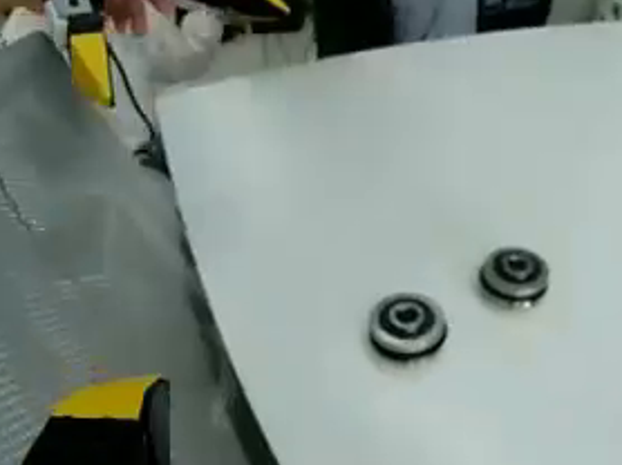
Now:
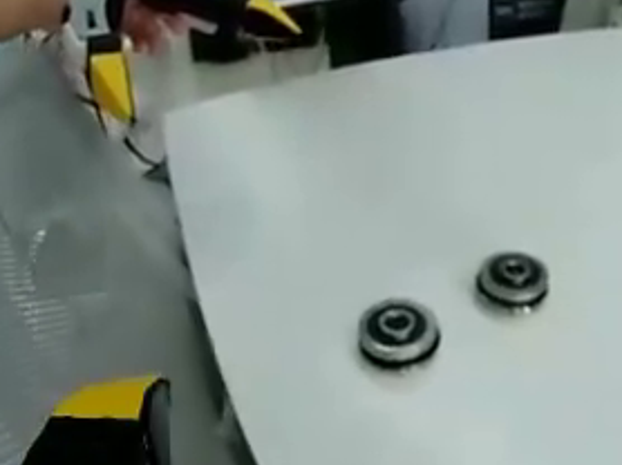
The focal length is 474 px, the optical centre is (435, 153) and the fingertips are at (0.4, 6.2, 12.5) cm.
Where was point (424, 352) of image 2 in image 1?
[432, 346]
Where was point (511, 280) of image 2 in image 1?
[513, 275]
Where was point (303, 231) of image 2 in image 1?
[306, 224]
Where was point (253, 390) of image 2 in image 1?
[266, 382]
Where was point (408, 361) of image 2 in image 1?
[416, 354]
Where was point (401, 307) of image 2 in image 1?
[410, 300]
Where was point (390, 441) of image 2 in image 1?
[399, 436]
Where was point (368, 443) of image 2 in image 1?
[380, 433]
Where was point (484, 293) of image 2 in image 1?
[487, 288]
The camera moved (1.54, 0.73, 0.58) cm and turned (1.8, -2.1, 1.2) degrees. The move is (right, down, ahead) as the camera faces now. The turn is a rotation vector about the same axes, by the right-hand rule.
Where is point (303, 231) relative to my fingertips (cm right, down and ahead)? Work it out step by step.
Same point in image 1: (306, 224)
Lens distortion: small
Without the rotation = (306, 224) rotated by (-1.8, 2.1, -1.2) degrees = (326, 241)
Shift in x = 326 - 303 = 23 px
Pixels from centre = 326 - 435 = -109 px
Depth = (focal length * move right - pixels from centre * move ahead) / shift = (474 * 1.54 - (-109) * 0.58) / 23 = (729.96 - (-63.22)) / 23 = 793.18 / 23 = 34.5 cm
Right of the camera: about -10.0 cm
Down from the camera: about 5.9 cm
Offset = (right, down, depth) - fingertips = (-10.0, 5.9, 34.5) - (0.4, 6.2, 12.5) = (-10.4, -0.3, 22.0) cm
Would the fingertips close on that exact spot? no
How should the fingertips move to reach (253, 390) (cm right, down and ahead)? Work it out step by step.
Same point in image 1: (266, 382)
Lens distortion: too large to triangulate
Depth by eye: about 21.5 cm
Right of the camera: about -9.6 cm
Down from the camera: about 12.5 cm
Offset = (right, down, depth) - fingertips = (-9.6, 12.5, 21.5) - (0.4, 6.2, 12.5) = (-10.0, 6.3, 9.0) cm
Would the fingertips close on that exact spot? no
